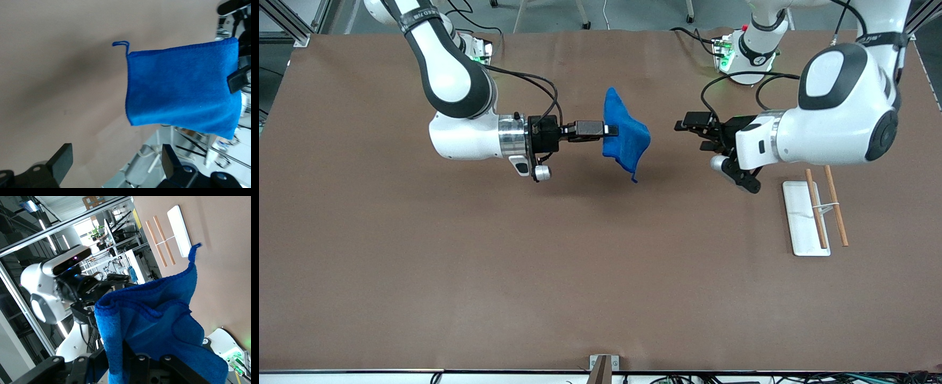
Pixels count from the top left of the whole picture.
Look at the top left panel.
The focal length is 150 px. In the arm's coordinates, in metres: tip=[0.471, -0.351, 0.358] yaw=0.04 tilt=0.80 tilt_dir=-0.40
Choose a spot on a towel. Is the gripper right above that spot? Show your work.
Towel: at (184, 88)
Going straight down, the gripper lands at: (30, 82)
Error right in the image ≈ 0.179 m
Error up in the image ≈ 0.023 m, after correcting for the viewing angle (in raw pixels, the point is below the landing spot)
Image right, in the arm's axes = (cos(yaw), sin(yaw)) = (cos(0.04), sin(0.04)) = (0.999, 0.040)
Image up, in the arm's axes = (-sin(yaw), cos(yaw)) = (-0.040, 0.999)
Move = error right · image right + error up · image up = 0.179 · (0.999, 0.040) + 0.023 · (-0.040, 0.999) = (0.178, 0.030) m
Target = tip + move = (0.471, -0.351) + (0.178, 0.030) = (0.649, -0.321) m
Length of the move = √(0.178² + 0.030²) = 0.181 m
Lined up (within 0.02 m)? 0.181 ≥ 0.02, so no
